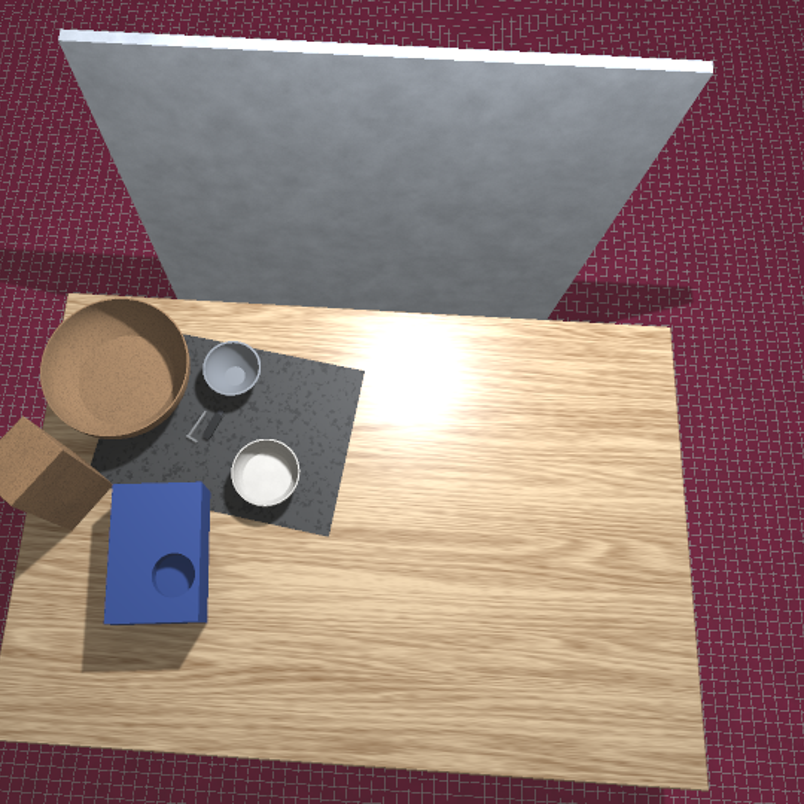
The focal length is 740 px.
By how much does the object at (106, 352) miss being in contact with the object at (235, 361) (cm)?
1.8 centimetres

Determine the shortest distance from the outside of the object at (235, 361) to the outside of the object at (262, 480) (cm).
7.1 centimetres

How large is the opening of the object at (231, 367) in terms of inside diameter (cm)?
7.6 centimetres

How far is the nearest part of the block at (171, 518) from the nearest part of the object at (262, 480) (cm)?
3.6 centimetres

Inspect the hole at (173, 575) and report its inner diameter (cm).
5.5 centimetres

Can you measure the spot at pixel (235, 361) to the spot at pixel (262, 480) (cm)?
18.2 centimetres

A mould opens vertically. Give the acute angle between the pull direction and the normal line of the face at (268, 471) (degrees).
0°

